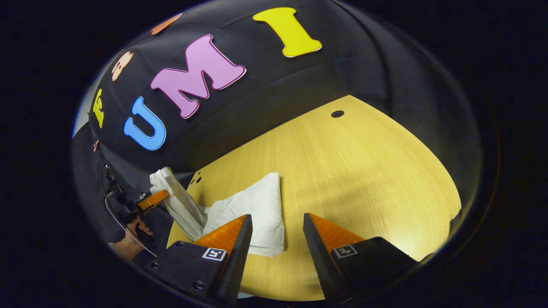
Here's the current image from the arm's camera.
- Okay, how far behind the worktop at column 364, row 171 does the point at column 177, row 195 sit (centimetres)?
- about 5.9 centimeters
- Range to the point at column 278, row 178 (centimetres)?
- about 38.9 centimeters
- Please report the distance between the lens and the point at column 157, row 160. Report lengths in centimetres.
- about 69.7 centimeters
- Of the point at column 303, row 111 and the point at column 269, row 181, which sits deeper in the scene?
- the point at column 303, row 111
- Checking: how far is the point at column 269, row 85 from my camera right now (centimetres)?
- about 52.2 centimeters
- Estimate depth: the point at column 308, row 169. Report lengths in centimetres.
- about 39.1 centimeters
